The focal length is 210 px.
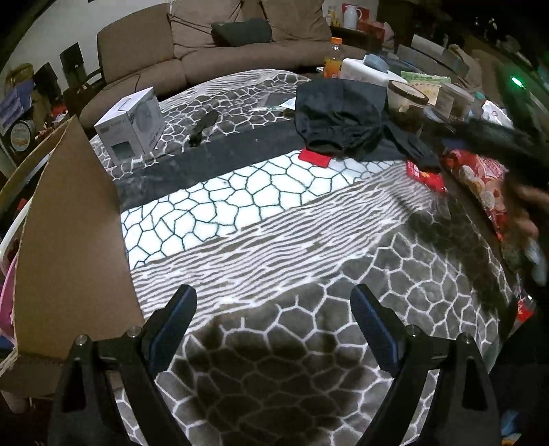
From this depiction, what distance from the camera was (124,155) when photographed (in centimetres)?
28.8

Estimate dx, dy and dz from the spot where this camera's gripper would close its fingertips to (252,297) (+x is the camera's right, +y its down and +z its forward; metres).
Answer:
(-0.020, 0.029, 0.062)

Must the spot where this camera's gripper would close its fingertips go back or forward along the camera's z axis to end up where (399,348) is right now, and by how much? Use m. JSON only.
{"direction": "back", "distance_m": 0.069}

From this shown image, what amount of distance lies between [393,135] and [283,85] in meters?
0.334

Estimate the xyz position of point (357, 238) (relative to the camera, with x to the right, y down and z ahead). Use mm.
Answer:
(94, 9, 226)

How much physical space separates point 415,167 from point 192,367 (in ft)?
1.352

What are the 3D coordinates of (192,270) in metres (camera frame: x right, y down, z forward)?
(-0.085, 0.042, 0.206)

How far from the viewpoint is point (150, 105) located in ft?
0.953

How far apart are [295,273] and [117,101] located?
3.646 feet

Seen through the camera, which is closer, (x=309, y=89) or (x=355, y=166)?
(x=355, y=166)

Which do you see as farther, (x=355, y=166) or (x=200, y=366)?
(x=355, y=166)

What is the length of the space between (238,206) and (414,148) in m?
0.316

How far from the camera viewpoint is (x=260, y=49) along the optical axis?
33.32 inches

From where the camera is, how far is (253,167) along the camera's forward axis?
11.32 inches

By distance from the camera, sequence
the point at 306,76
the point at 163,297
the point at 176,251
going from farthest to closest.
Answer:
1. the point at 306,76
2. the point at 176,251
3. the point at 163,297

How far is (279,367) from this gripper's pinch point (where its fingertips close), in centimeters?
8.9

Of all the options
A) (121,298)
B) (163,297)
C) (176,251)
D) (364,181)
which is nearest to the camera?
(121,298)

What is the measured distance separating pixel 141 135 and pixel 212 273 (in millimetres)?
270

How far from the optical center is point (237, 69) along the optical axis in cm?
82.6

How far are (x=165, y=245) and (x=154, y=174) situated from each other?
139mm

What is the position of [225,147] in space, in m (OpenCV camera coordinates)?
(-0.078, -0.133, 0.315)

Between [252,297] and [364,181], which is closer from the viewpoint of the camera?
[252,297]

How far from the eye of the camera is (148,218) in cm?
24.2

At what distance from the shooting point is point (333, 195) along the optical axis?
0.260 m

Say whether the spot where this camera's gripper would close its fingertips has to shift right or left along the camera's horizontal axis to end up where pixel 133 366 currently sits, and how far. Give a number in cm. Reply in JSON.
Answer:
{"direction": "left", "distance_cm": 4.8}

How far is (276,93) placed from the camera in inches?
17.06

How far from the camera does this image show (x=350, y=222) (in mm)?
238
